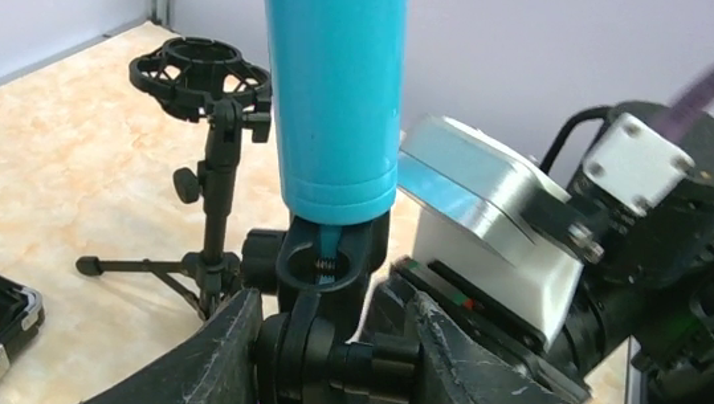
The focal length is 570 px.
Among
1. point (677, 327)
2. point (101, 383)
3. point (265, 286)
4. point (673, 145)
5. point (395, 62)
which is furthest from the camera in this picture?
point (101, 383)

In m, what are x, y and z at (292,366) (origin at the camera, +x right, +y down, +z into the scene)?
(-0.014, 0.034, 0.118)

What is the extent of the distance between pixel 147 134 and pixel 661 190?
537 mm

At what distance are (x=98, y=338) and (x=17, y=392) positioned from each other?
0.064 m

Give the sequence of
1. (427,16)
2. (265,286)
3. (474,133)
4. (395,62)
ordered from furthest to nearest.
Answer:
(427,16), (474,133), (265,286), (395,62)

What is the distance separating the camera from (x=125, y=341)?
41.5 cm

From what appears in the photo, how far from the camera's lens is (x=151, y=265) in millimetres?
427

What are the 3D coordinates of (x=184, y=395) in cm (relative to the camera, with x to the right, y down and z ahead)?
(-2.5, 2.8, 7.9)

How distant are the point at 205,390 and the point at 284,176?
0.068 metres

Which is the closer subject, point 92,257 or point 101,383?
point 101,383

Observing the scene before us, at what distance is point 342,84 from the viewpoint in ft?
0.392

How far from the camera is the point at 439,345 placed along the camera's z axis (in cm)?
10.4

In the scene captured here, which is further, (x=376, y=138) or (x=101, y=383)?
(x=101, y=383)

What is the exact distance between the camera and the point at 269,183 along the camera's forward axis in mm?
602

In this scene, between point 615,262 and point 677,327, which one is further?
point 677,327

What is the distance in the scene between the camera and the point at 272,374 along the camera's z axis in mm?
119

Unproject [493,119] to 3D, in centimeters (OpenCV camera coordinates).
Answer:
(17.8, -10.7, 76.8)

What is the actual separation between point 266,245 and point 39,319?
323 millimetres

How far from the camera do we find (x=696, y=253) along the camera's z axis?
0.700 feet

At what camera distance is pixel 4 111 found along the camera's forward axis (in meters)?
0.587

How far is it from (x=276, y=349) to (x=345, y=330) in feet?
0.069

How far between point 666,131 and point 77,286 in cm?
41.6

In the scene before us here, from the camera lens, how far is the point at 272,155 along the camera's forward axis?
63.8 centimetres
